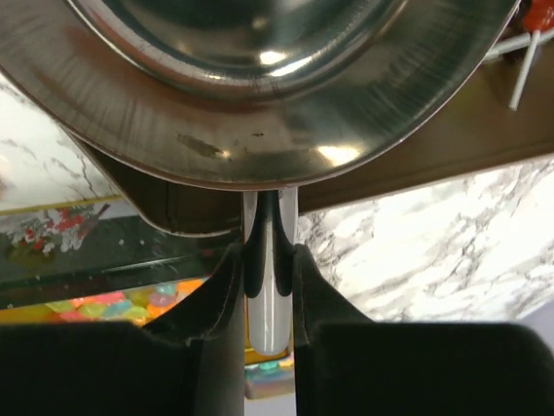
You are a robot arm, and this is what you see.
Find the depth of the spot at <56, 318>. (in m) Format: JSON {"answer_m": 0.288}
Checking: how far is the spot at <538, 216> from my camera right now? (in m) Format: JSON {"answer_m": 0.302}
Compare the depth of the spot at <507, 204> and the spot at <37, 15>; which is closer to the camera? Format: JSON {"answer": "spot at <37, 15>"}
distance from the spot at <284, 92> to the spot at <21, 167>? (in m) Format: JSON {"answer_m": 0.136}
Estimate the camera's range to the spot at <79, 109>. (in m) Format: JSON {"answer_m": 0.089}
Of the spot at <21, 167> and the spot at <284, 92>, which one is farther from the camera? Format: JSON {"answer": "spot at <21, 167>"}
